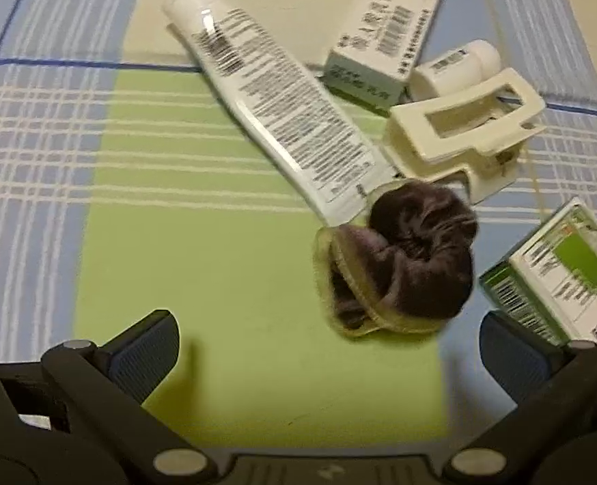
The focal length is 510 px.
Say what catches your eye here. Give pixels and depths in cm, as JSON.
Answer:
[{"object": "checked cloth", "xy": [2, 143], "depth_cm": 20.9}]

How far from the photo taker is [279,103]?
22.5cm

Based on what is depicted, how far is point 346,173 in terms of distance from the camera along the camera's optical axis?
225mm

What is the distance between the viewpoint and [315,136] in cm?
22.6

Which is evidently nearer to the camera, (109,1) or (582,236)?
(582,236)

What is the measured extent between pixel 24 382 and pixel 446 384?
0.536 ft

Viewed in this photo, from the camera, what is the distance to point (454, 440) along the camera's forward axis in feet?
0.631

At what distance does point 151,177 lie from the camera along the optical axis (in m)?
0.215

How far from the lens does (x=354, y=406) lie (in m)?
0.192

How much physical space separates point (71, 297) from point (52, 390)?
114 mm

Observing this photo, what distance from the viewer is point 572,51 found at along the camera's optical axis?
0.951 ft

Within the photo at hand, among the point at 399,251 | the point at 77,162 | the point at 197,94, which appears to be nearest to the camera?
the point at 399,251

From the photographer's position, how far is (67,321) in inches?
7.34

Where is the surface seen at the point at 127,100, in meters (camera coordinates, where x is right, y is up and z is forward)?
(-0.082, 0.066, 0.226)

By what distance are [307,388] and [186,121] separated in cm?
13.0

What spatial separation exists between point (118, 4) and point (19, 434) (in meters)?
0.246

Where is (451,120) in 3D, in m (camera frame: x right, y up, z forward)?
(0.073, 0.057, 0.230)
